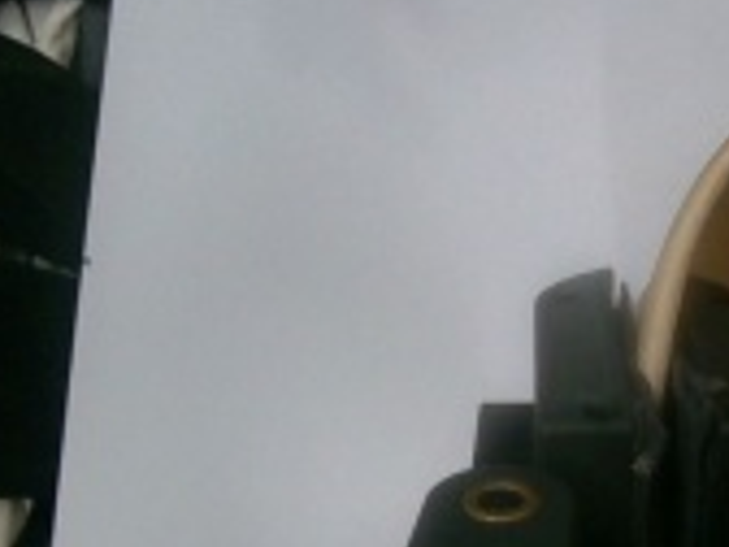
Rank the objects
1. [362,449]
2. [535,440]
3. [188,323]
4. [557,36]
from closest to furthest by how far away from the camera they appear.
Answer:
1. [535,440]
2. [362,449]
3. [188,323]
4. [557,36]

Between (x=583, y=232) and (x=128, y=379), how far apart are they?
157 mm

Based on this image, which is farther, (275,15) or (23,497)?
(275,15)

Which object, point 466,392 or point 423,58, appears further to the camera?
point 423,58

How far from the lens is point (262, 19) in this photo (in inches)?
14.41

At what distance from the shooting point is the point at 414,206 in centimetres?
33.1

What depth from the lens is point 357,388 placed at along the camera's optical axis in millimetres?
309

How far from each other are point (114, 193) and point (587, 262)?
0.538ft

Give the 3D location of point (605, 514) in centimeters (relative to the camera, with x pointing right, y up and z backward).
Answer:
(2.0, -2.0, -7.6)

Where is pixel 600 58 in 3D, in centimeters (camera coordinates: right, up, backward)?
(8.8, 8.0, -34.4)

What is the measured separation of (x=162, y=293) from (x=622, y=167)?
0.534 feet

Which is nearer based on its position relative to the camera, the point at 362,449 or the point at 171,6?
the point at 362,449

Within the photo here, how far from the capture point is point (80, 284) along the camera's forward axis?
0.336 meters

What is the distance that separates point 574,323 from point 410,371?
0.690 ft

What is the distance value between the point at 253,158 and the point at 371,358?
0.085 meters

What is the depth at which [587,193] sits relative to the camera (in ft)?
1.065

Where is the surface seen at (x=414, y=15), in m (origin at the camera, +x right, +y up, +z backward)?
(0.020, 0.096, -0.359)

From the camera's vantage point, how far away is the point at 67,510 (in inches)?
12.10

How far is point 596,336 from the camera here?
0.311 feet

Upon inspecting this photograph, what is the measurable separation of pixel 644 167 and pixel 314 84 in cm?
12.3

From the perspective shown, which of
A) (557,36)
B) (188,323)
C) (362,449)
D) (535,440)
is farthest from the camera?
(557,36)

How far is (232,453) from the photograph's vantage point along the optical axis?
30.7 cm

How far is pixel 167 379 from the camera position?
0.319 meters
